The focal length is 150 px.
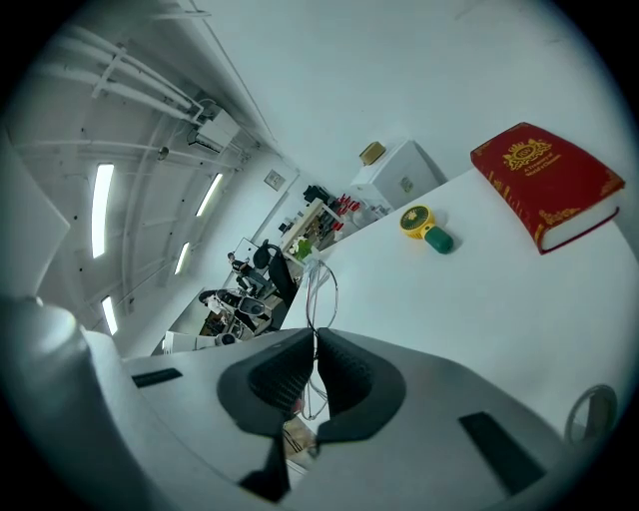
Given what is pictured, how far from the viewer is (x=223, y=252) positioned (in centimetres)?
498.9

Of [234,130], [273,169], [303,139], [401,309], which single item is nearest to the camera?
[401,309]

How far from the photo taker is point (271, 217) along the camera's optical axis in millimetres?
4987

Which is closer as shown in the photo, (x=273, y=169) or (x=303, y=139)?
(x=303, y=139)

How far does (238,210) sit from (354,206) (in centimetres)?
448.6

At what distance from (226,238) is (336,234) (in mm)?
4682

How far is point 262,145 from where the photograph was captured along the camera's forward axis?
415.1 cm

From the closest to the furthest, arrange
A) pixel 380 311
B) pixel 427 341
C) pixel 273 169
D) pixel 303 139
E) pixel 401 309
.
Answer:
pixel 427 341 < pixel 401 309 < pixel 380 311 < pixel 303 139 < pixel 273 169

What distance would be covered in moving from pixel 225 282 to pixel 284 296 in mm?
5151

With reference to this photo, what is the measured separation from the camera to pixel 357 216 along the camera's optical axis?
1644mm

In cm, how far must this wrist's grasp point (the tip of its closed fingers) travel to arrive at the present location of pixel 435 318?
21.1

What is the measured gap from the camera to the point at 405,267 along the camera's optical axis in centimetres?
29.5

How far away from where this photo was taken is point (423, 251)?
0.911ft

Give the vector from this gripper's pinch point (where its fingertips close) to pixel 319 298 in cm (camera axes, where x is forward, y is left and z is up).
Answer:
(41.4, -1.3, -10.5)

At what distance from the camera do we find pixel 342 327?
34.1 cm

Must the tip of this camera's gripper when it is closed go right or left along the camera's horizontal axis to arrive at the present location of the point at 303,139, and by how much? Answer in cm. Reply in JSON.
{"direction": "left", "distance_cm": 16.6}

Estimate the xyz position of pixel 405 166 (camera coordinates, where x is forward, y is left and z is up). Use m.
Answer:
(0.540, -0.380, 0.378)

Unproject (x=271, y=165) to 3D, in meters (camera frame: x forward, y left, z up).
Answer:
(4.435, 1.513, 2.929)

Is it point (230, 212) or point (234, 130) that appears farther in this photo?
point (230, 212)

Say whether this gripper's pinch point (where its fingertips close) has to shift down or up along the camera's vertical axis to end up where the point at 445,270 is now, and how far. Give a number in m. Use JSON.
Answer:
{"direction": "up", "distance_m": 0.024}

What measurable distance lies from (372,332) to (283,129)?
2.416 meters

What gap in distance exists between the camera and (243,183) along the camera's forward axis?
446.6 cm

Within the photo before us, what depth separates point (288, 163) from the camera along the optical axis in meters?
4.491

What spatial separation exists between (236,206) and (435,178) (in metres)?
5.419

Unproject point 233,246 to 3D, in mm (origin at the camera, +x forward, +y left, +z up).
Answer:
(5004, 3007, 294)

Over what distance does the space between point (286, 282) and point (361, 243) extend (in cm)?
99.8

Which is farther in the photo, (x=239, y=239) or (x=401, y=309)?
(x=239, y=239)
